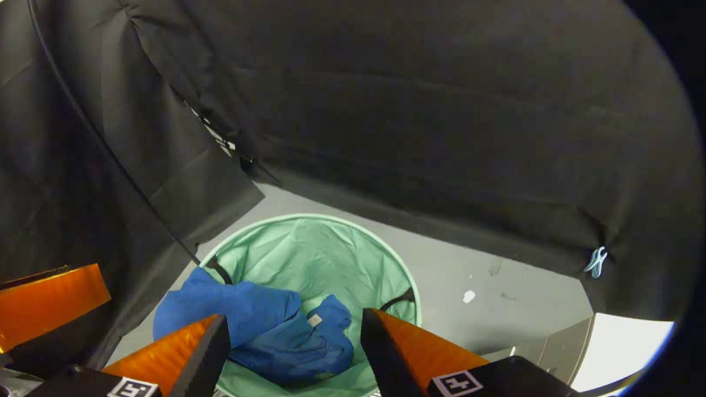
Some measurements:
Which of these is closer to the viewer: the point at column 471, row 163 or the point at column 255, row 47?
Answer: Looks like the point at column 255, row 47.
Depth estimate for the point at column 389, row 17, please. I need it in cm.
Answer: The camera is 42.6 centimetres from the point at column 389, row 17.
Guess how far the point at column 98, row 113 is from the lens. I need it in cm.
Answer: About 53.8 centimetres from the camera.
